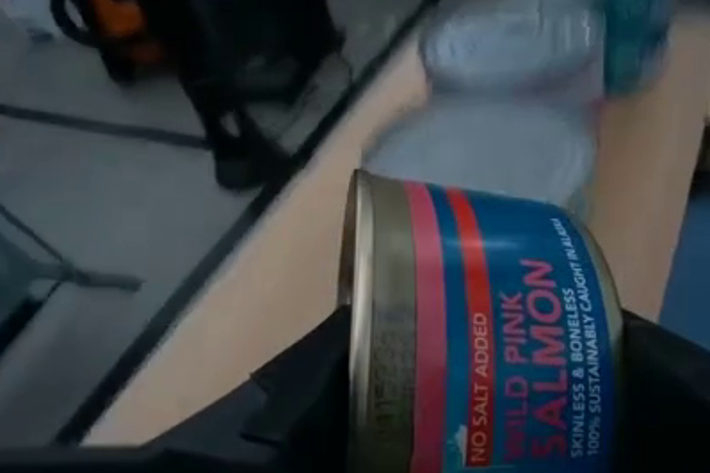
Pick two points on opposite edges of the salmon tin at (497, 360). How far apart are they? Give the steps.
Real size ≈ 4.2 cm
Endpoints: (352, 363), (620, 359)
Size in pixels = sqrt((620 - 352)^2 + (363 - 359)^2) = 268 px
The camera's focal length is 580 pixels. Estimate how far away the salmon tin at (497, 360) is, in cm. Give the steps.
Depth = focal length * real size / size in pixels = 580 * 4.2 / 268 = 9.1 cm
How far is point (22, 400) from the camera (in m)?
1.487
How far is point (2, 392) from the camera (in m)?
1.518
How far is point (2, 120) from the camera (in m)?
2.579
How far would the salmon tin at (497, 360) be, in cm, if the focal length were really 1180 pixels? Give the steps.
Depth = focal length * real size / size in pixels = 1180 * 4.2 / 268 = 18.5 cm
